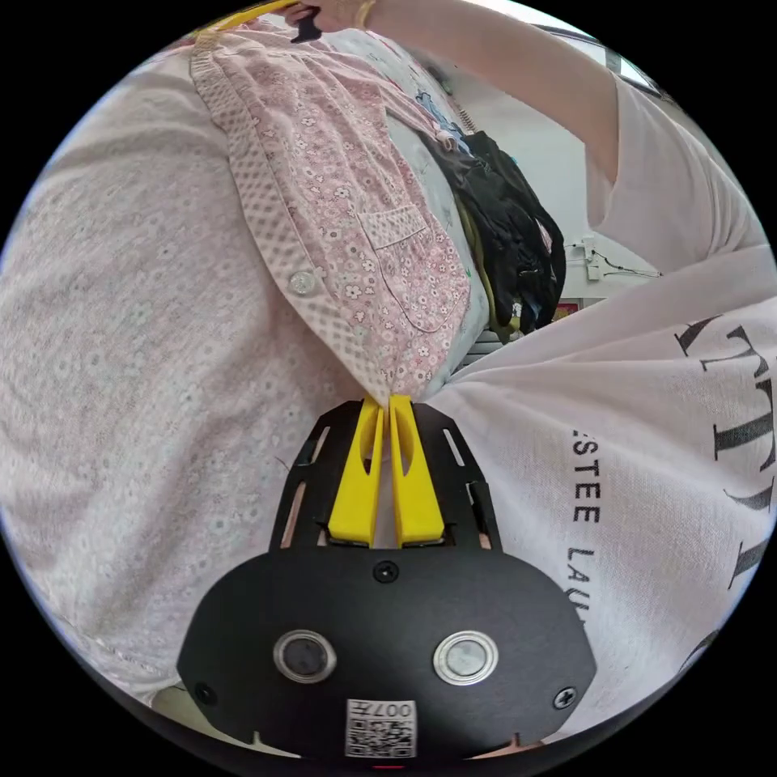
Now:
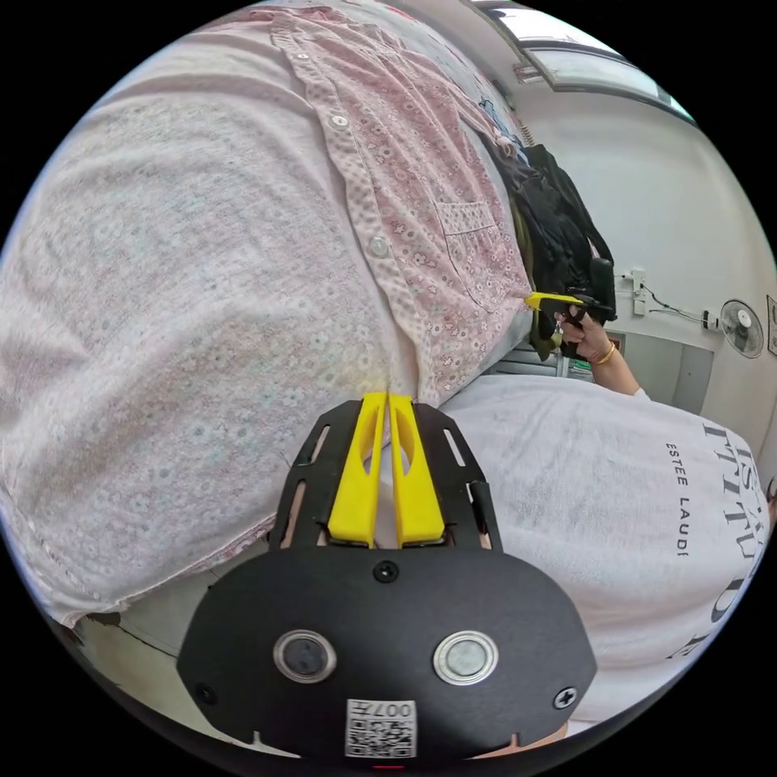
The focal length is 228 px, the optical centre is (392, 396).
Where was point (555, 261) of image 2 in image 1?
[505, 249]
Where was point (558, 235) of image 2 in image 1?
[505, 222]
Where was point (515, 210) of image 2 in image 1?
[460, 206]
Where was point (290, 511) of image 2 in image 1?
on the gripper
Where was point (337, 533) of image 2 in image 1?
on the gripper
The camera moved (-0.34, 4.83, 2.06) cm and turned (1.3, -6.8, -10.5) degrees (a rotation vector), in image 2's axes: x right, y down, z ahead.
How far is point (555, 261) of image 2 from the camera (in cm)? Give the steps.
Same point in image 1: (505, 249)
Lens distortion: too large to triangulate
Estimated depth ≈ 57.8 cm
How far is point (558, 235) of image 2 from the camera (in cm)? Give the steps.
Same point in image 1: (505, 222)
Lens distortion: too large to triangulate
Estimated depth ≈ 56.2 cm
